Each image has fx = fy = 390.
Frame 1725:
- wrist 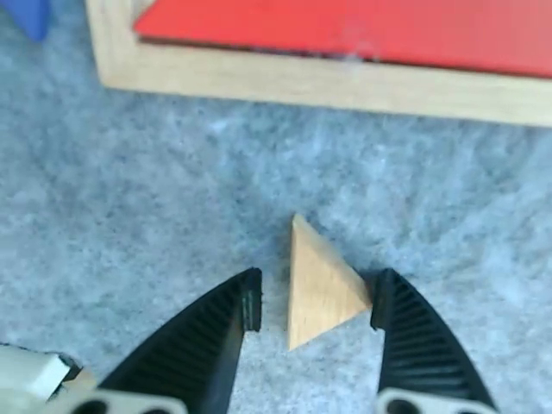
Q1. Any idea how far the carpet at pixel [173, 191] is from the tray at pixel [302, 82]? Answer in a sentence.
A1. The direct distance between the carpet at pixel [173, 191] and the tray at pixel [302, 82] works out to 2 inches.

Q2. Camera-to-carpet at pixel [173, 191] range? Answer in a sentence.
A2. Measured from the camera, the carpet at pixel [173, 191] is 4 inches away.

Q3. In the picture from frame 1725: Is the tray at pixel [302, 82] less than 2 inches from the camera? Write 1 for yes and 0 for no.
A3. 0

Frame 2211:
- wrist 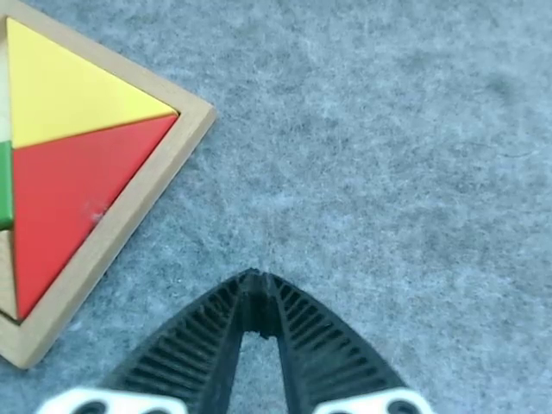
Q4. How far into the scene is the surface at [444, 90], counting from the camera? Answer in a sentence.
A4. The surface at [444, 90] is at a depth of 7 inches.

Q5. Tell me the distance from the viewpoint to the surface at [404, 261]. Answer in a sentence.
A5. Along the camera's viewing axis, the surface at [404, 261] is 6 inches out.

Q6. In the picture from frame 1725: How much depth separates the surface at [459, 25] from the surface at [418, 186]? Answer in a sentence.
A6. The additional distance from the camera to the surface at [418, 186], beyond the surface at [459, 25], is 1 inch.

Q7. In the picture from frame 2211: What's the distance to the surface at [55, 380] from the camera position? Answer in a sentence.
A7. The camera is separated from the surface at [55, 380] by 6 inches.

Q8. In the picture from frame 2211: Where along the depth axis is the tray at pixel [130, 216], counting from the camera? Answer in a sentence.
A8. The photo places the tray at pixel [130, 216] at a depth of 6 inches.

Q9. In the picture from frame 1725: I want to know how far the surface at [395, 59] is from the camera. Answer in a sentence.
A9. Seen from the camera, the surface at [395, 59] lies at a depth of 3 inches.

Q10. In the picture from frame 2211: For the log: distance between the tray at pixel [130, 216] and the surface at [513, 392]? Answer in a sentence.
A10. Measured in 3D, the distance from the tray at pixel [130, 216] to the surface at [513, 392] is 6 inches.

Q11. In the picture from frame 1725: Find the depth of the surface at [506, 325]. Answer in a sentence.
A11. From where the picture was taken, the surface at [506, 325] is about 5 inches away.

